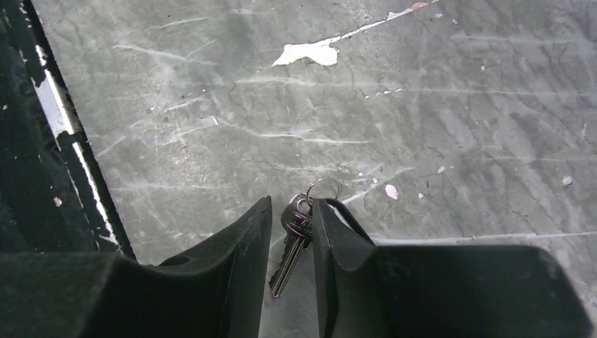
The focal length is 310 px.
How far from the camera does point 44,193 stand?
15.1 centimetres

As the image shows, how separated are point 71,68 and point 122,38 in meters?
0.030

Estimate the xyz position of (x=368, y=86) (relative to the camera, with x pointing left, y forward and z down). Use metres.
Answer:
(-0.034, 0.159, -0.042)

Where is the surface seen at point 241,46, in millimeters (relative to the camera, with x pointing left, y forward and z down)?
(32, 157, -62)

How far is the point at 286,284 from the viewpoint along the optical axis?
0.510 feet

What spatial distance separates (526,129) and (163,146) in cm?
19.0

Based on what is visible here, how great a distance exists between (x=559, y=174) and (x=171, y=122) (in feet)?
0.674

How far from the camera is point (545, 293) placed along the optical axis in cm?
3.1

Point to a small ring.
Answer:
[324,187]

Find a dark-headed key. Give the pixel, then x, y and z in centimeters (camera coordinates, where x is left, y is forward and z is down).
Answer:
[294,236], at (0.5, 15.5, 3.5)

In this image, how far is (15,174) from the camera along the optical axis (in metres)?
0.151

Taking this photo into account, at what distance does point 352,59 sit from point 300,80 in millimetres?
29

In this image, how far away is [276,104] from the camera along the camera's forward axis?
0.157m

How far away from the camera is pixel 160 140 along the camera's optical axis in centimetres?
15.5

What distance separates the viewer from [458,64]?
0.160m

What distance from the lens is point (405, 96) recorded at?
15.9 centimetres
